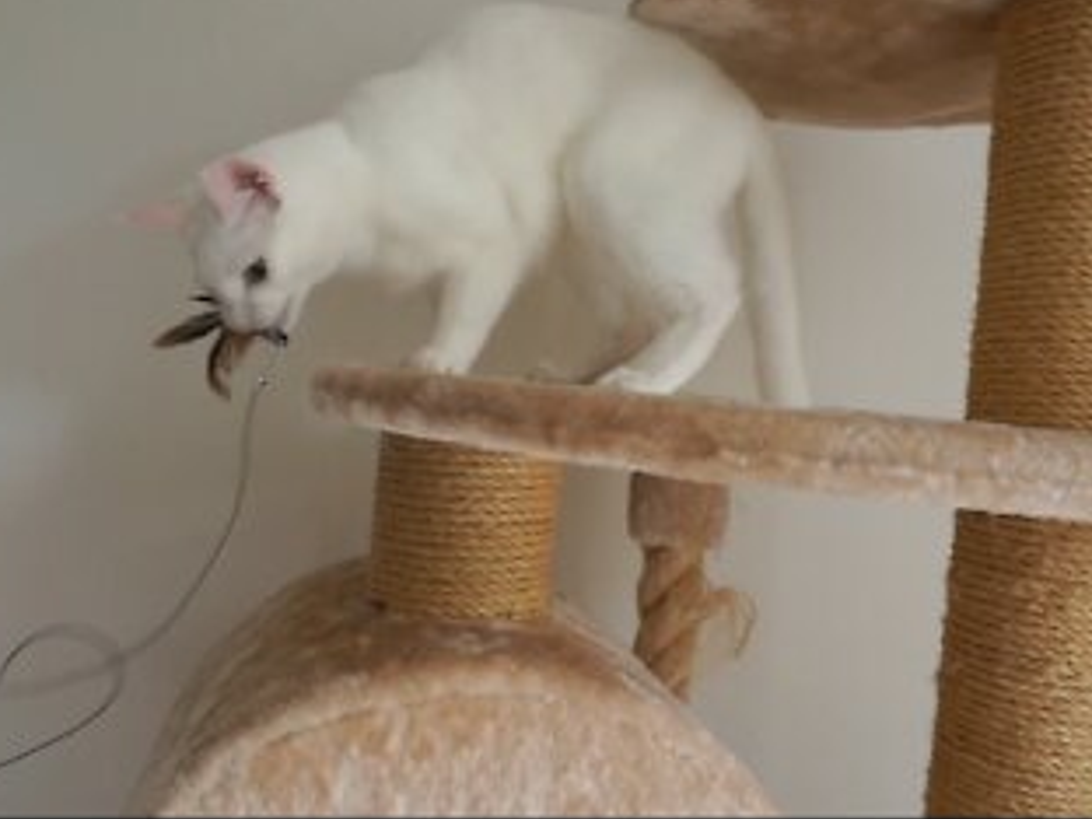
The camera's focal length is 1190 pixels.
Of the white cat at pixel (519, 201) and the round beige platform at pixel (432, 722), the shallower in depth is the round beige platform.
